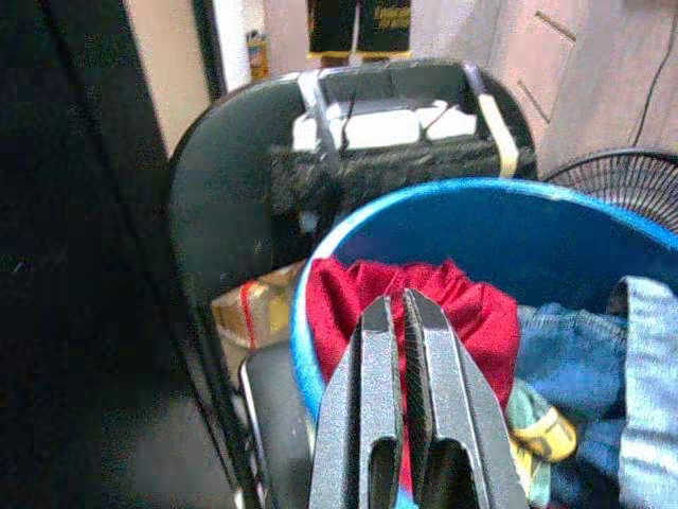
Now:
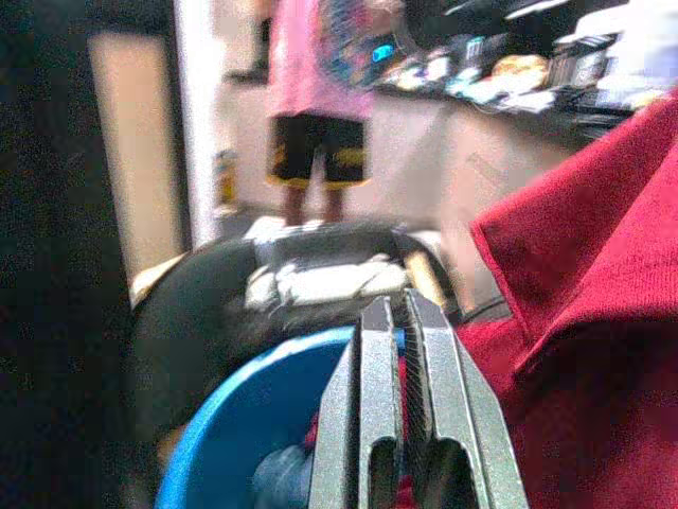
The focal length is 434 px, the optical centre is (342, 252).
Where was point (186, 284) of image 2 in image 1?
[224, 131]
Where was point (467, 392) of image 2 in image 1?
on the gripper
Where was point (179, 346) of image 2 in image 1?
[221, 201]
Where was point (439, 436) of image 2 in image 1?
on the gripper
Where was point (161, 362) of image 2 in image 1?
[204, 218]
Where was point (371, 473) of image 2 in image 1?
on the gripper
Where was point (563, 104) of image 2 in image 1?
out of view
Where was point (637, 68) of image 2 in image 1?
out of view
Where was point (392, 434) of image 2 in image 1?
on the gripper
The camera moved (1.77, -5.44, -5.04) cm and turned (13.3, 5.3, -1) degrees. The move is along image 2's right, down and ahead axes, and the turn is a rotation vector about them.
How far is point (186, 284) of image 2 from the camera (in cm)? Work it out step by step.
Same point in image 1: (224, 131)
Lens distortion: small
Corrected for the turn = (224, 131) rotated by (-13.3, -5.3, 1) degrees = (186, 230)
Parallax in y = 230 − 284 = -54 px
Pixels from centre = 230 − 252 = -22 px
Depth = (focal length × move down − pixels from centre × move ahead) / parallax = (434 × (-5.44) − (-22) × (-5.04)) / (-54) = (-2360.96 − 110.88) / (-54) = -2471.84 / (-54) = 45.8 cm
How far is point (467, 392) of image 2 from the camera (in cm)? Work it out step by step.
Same point in image 1: it moves with the camera, so can't triangulate
Estimated depth ≈ 7.7 cm
